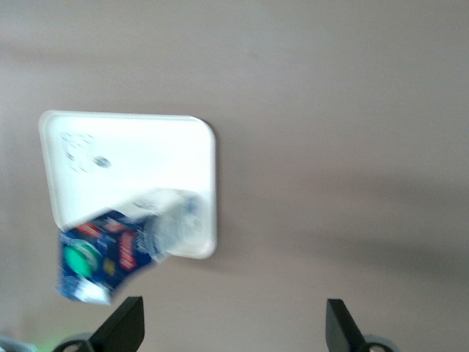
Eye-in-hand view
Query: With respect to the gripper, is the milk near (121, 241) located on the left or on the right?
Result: Easy: left.
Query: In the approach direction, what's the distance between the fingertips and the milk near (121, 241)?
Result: 17.8 centimetres.
